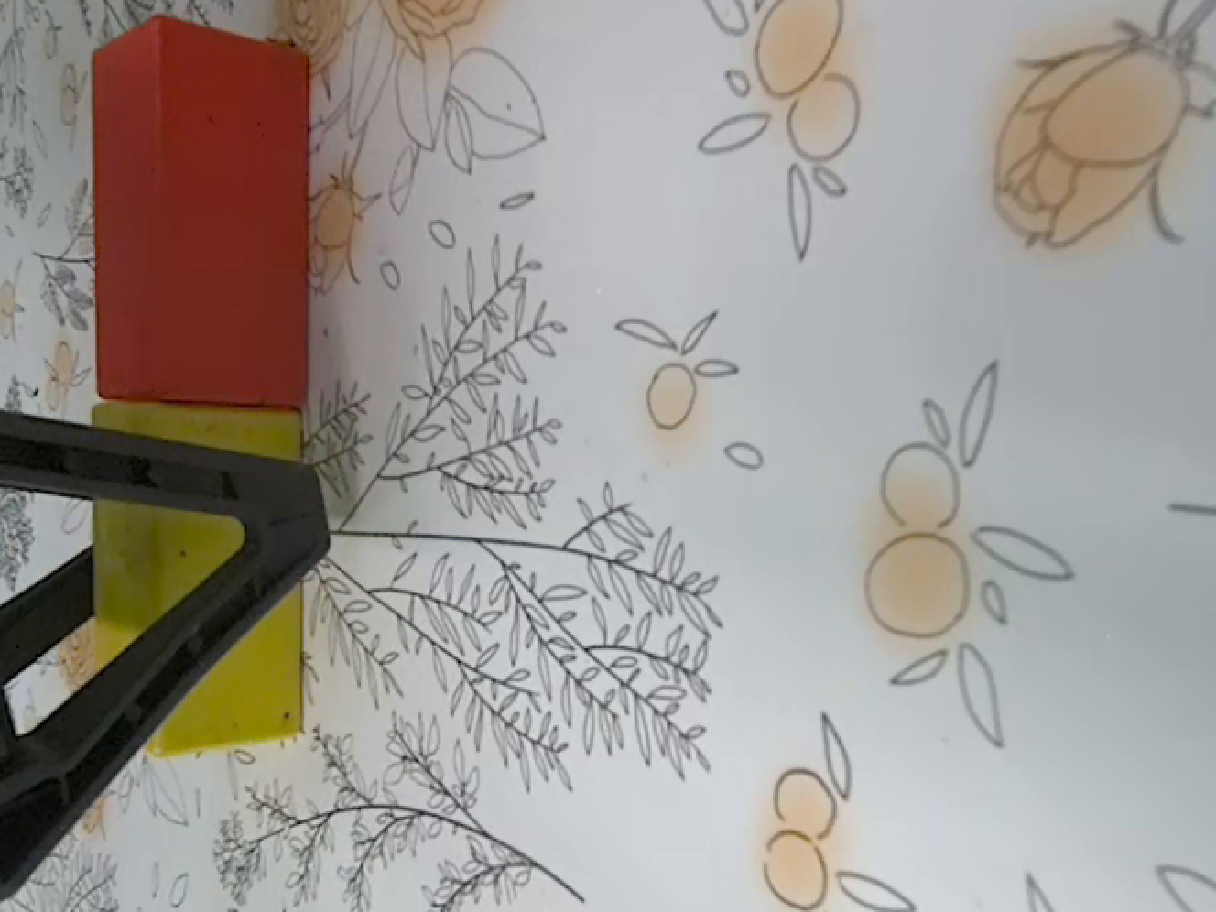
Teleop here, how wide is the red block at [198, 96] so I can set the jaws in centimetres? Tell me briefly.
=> Close to 3.8 cm.
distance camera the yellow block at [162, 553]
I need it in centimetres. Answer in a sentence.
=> I'd say 20.6 cm.
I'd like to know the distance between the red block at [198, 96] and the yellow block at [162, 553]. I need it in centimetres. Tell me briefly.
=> Somewhere around 7.4 cm.
